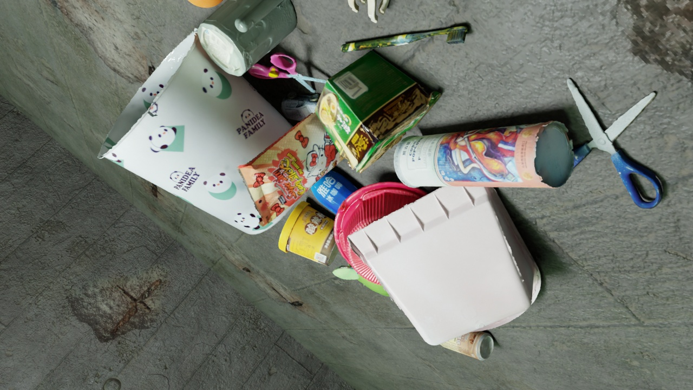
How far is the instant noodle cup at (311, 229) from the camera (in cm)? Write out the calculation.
Edge pixels: (283, 225), (337, 252)
True size across the view ≈ 13.1 cm
Size in pixels = √((337 − 283)² + (252 − 225)²) = 60 px
Focal length ≈ 500 px
Distance = focal length × true size / size in pixels = 500 × 13.1 / 60 = 109.2 cm
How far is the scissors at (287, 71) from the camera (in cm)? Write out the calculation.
Edge pixels: (255, 63), (325, 82)
True size across the view ≈ 10.1 cm
Size in pixels = √((325 − 255)² + (82 − 63)²) = 73 px
Distance = focal length × true size / size in pixels = 500 × 10.1 / 73 = 69.2 cm
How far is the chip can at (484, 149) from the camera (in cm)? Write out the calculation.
Edge pixels: (394, 154), (573, 154)
True size across the view ≈ 21.2 cm
Size in pixels = 573 − 394 = 179 px
Distance = focal length × true size / size in pixels = 500 × 21.2 / 179 = 59.2 cm
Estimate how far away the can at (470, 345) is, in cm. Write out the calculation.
Edge pixels: (444, 342), (488, 357)
True size across the view ≈ 10.0 cm
Size in pixels = √((488 − 444)² + (357 − 342)²) = 46 px
Distance = focal length × true size / size in pixels = 500 × 10.0 / 46 = 108.7 cm
